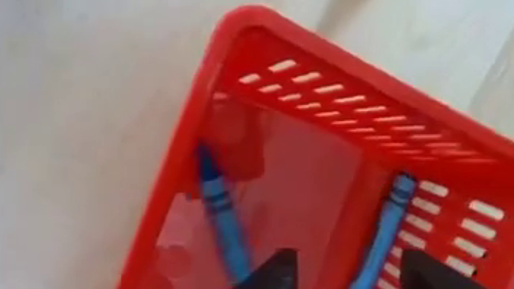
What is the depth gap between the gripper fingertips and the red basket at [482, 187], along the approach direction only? 55mm
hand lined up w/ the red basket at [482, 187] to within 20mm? No
